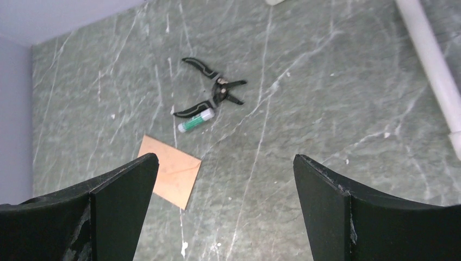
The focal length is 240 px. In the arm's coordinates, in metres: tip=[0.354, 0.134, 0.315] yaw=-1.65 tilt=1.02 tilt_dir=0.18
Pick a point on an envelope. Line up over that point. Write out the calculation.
Envelope: at (178, 165)
Going straight down, the gripper lands at: (296, 154)
Offset right in the picture ≈ -0.249 m
Offset up in the picture ≈ -0.025 m
Picture right, in the arm's axes = (cos(yaw), sin(yaw)) = (cos(-1.65), sin(-1.65)) = (-0.079, -0.997)
Picture up, in the arm's axes = (-sin(yaw), cos(yaw)) = (0.997, -0.079)
Move = offset right × picture right + offset up × picture up = -0.249 × (-0.079, -0.997) + (-0.025) × (0.997, -0.079) = (-0.005, 0.250) m
Target = tip + move = (0.354, 0.134) + (-0.005, 0.250) = (0.349, 0.384) m
Length of the move = √((-0.005)² + 0.250²) = 0.250 m
Lined up already (within 0.02 m)? 0.250 ≥ 0.02, so no
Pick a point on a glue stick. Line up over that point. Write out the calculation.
Glue stick: at (199, 119)
Going straight down, the gripper lands at: (296, 154)
Offset right in the picture ≈ -0.191 m
Offset up in the picture ≈ 0.072 m
Picture right, in the arm's axes = (cos(yaw), sin(yaw)) = (cos(-1.65), sin(-1.65)) = (-0.079, -0.997)
Picture up, in the arm's axes = (-sin(yaw), cos(yaw)) = (0.997, -0.079)
Move = offset right × picture right + offset up × picture up = -0.191 × (-0.079, -0.997) + 0.072 × (0.997, -0.079) = (0.087, 0.185) m
Target = tip + move = (0.354, 0.134) + (0.087, 0.185) = (0.441, 0.319) m
Length of the move = √(0.087² + 0.185²) = 0.204 m
Lined up already (within 0.02 m)? 0.204 ≥ 0.02, so no
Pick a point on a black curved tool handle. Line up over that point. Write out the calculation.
Black curved tool handle: at (192, 61)
Going straight down, the gripper lands at: (296, 154)
Offset right in the picture ≈ -0.213 m
Offset up in the picture ≈ 0.202 m
Picture right, in the arm's axes = (cos(yaw), sin(yaw)) = (cos(-1.65), sin(-1.65)) = (-0.079, -0.997)
Picture up, in the arm's axes = (-sin(yaw), cos(yaw)) = (0.997, -0.079)
Move = offset right × picture right + offset up × picture up = -0.213 × (-0.079, -0.997) + 0.202 × (0.997, -0.079) = (0.218, 0.196) m
Target = tip + move = (0.354, 0.134) + (0.218, 0.196) = (0.572, 0.330) m
Length of the move = √(0.218² + 0.196²) = 0.293 m
Lined up already (within 0.02 m)? 0.293 ≥ 0.02, so no
